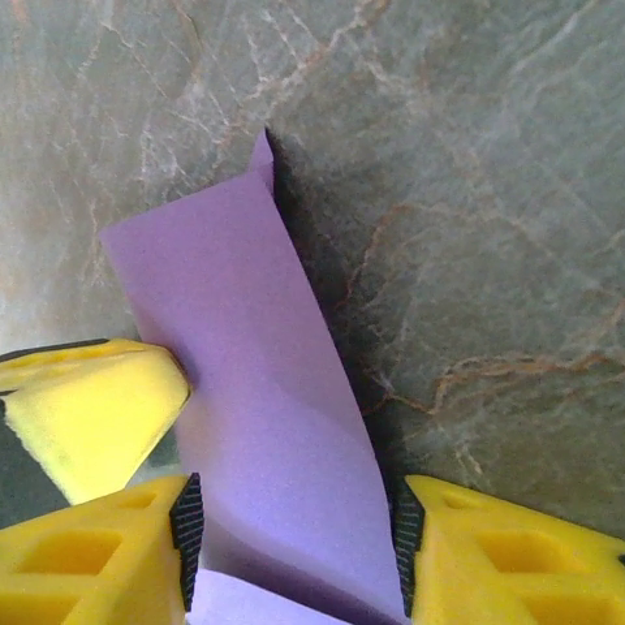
I want to know how far the paper @ column 267, row 378 is from the camera. (Unit: inches) A rough figure will do. Reply in plain English.
Answer: Close to 4 inches.
